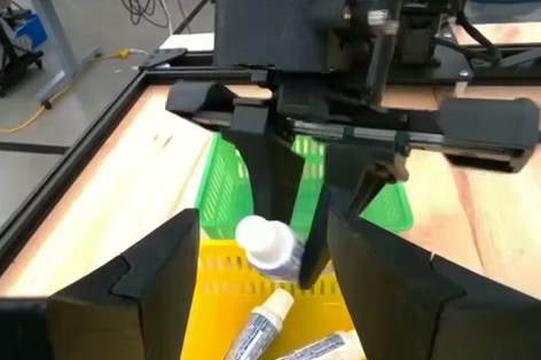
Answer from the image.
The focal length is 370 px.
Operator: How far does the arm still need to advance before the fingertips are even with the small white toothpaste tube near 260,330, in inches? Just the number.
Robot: 3.4
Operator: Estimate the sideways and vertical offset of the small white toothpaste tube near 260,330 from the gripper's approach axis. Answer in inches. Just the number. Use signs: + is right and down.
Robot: [0.3, 4.8]
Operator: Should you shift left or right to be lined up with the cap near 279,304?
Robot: right
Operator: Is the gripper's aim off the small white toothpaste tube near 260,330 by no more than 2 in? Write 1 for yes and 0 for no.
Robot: 0
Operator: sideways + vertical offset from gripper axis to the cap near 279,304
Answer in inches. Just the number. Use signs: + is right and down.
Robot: [0.8, 4.6]
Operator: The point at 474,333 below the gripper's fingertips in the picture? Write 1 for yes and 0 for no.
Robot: 1
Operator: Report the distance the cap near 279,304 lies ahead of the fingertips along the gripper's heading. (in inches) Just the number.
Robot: 4.1
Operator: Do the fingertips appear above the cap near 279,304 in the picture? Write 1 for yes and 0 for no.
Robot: 1
